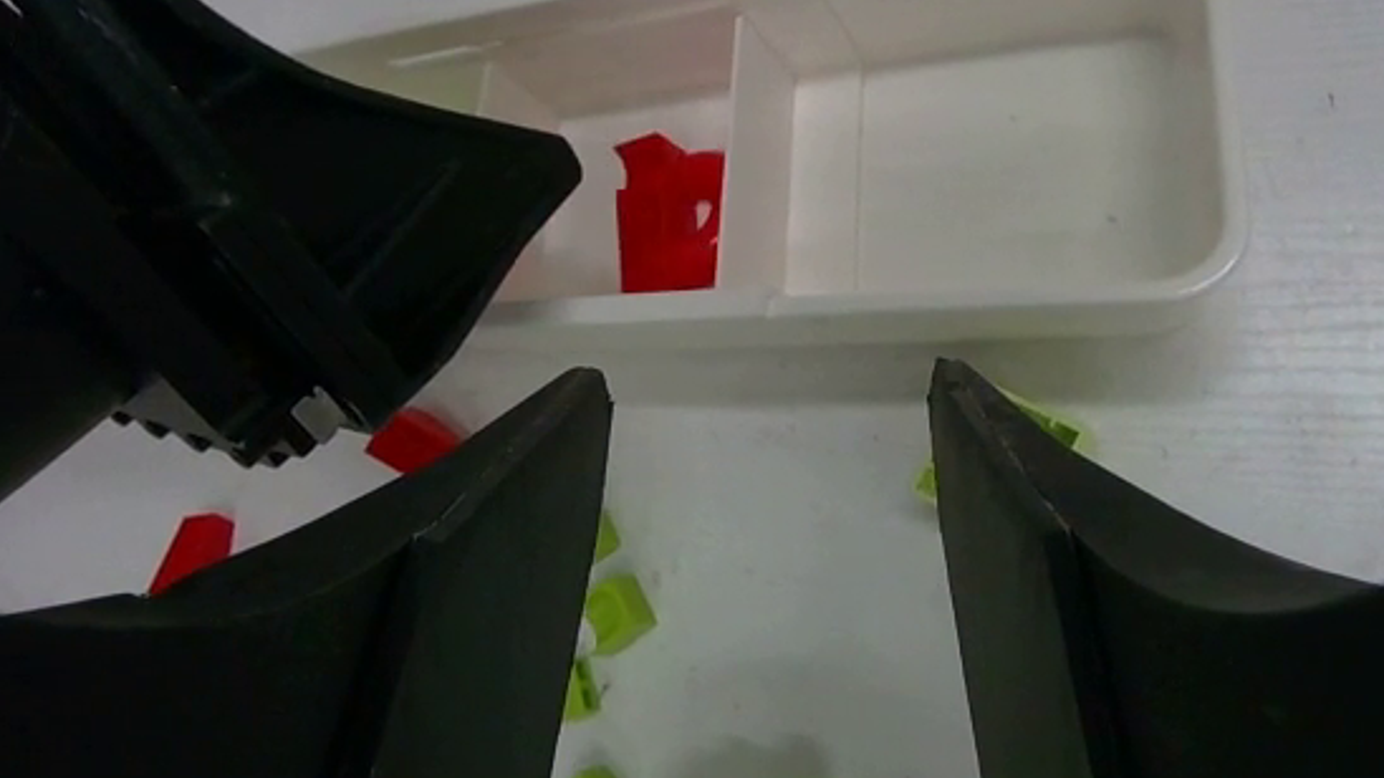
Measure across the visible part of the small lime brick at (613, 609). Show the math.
Real size ≈ 1.8 cm
Edges: (601, 585), (630, 644)
Size in pixels = √((630 - 601)² + (644 - 585)²) = 66 px
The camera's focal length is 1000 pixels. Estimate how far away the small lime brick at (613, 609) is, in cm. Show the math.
Depth = focal length · real size / size in pixels = 1000 · 1.8 / 66 = 27.3 cm
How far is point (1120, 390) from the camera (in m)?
0.24
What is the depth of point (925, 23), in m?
0.27
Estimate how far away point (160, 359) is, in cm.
15.6
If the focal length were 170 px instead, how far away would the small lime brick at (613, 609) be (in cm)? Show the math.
Depth = focal length · real size / size in pixels = 170 · 1.8 / 66 = 4.6 cm
